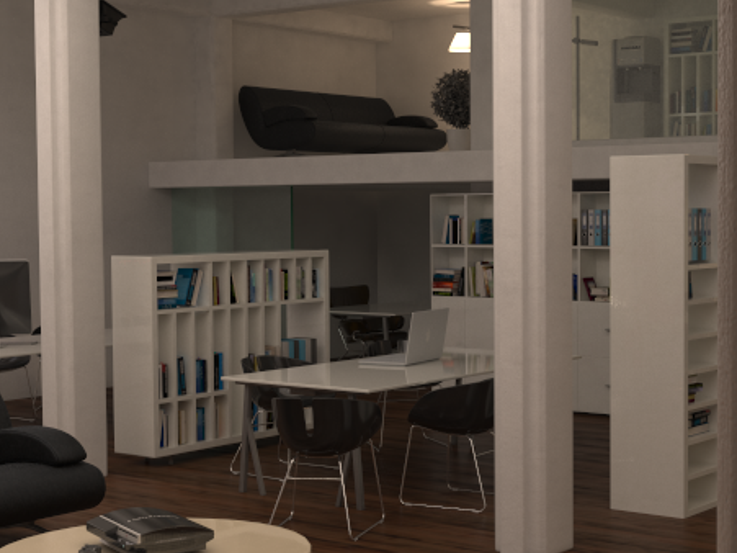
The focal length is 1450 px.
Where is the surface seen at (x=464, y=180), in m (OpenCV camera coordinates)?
(1.10, -1.09, 16.49)

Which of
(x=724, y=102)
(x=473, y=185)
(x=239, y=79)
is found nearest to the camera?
(x=724, y=102)

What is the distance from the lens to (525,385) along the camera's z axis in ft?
31.1

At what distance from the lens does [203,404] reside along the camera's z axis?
13706 mm

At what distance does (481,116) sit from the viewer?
685 inches

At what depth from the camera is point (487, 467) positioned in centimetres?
1295

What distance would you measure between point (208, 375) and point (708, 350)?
15.9ft

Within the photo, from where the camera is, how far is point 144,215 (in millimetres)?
19834

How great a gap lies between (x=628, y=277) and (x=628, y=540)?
80.4 inches

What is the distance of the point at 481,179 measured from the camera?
53.6 feet

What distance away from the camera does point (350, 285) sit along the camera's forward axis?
2314 centimetres

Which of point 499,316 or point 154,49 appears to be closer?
point 499,316

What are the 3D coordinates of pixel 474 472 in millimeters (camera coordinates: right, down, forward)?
(939, 1720, 12725)

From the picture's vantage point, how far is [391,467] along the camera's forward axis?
13.0 m

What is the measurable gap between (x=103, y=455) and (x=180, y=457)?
113 cm

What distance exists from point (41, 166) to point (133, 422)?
2461 mm

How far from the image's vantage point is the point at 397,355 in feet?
43.5

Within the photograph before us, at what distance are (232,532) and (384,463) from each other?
5.41 m

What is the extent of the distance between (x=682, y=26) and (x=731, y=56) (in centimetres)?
1466

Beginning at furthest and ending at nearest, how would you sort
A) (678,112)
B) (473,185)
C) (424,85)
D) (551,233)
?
(424,85), (473,185), (678,112), (551,233)

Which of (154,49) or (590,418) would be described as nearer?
(590,418)

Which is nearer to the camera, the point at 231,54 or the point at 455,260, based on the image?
the point at 455,260

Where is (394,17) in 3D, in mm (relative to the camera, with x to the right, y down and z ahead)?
(418, -4057, 22731)
